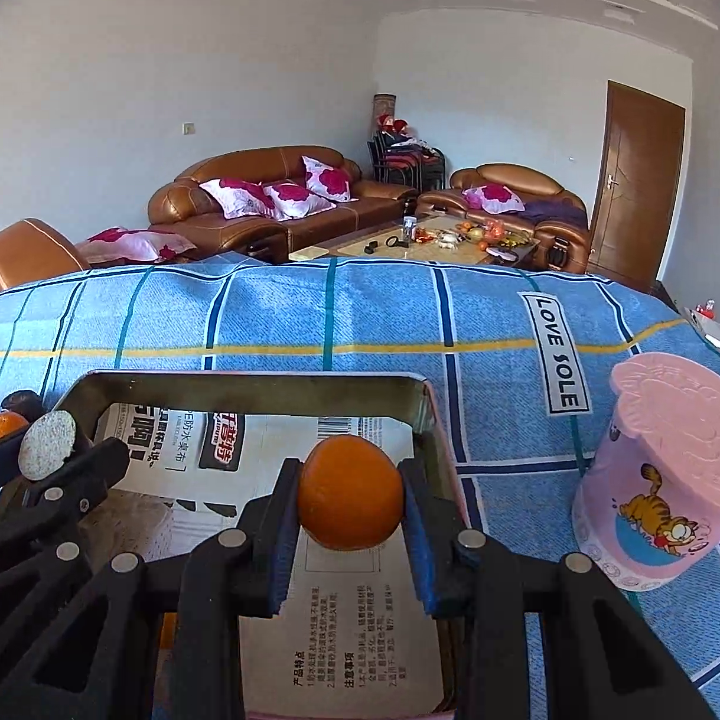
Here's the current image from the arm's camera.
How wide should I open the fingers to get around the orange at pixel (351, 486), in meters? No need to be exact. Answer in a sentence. Measured across, the orange at pixel (351, 486) comes to 0.03 m.
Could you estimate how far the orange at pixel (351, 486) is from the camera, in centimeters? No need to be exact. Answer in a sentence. Relative to the camera, the orange at pixel (351, 486) sits at a depth of 10 cm.
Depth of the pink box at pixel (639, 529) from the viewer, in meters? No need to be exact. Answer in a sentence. In camera coordinates, the pink box at pixel (639, 529) has a depth of 0.10 m.
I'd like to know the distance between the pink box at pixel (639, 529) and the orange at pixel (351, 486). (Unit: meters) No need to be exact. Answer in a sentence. The pink box at pixel (639, 529) and the orange at pixel (351, 486) are 0.12 m apart.
